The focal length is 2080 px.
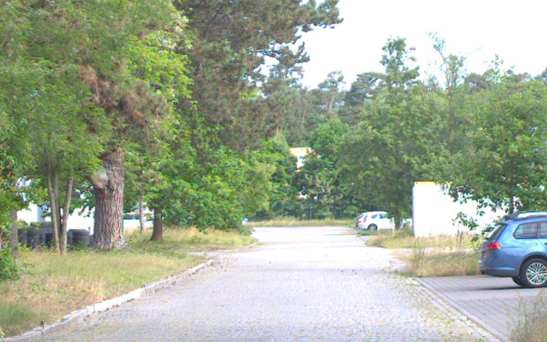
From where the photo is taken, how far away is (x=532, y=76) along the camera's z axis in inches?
2116

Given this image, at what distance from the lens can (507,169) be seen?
5404 cm

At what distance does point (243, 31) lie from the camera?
58.7 metres

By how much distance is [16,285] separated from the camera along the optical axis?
3408 cm

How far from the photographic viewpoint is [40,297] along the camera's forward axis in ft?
107

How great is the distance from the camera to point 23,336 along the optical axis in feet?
86.9

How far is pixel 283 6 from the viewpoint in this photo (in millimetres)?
58387

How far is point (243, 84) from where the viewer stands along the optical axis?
5724cm
